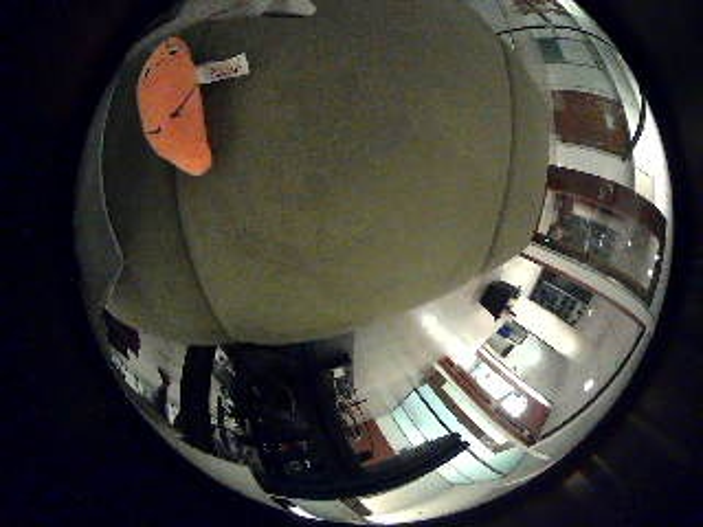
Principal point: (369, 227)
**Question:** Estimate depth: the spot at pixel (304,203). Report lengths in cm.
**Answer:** 15.0

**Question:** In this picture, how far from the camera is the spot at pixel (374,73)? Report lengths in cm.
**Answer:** 13.3

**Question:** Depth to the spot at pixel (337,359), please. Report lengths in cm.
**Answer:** 41.6

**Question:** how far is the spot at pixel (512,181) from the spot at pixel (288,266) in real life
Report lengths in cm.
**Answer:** 50.2

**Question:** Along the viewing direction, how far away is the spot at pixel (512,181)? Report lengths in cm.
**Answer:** 32.5

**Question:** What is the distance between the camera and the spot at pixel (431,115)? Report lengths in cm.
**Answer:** 17.6

